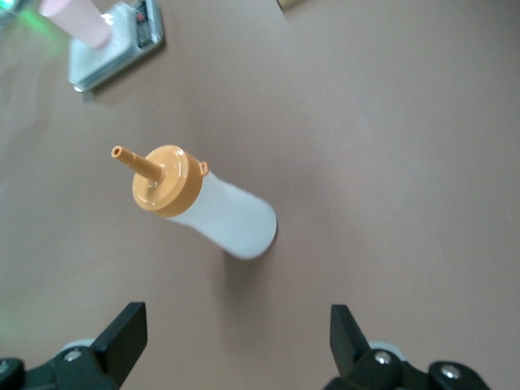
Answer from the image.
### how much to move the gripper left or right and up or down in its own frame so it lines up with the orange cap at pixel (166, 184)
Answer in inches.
left by 2.2, up by 2.4

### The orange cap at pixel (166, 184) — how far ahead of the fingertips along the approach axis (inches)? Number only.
2.7

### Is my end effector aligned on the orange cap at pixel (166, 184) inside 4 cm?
No.

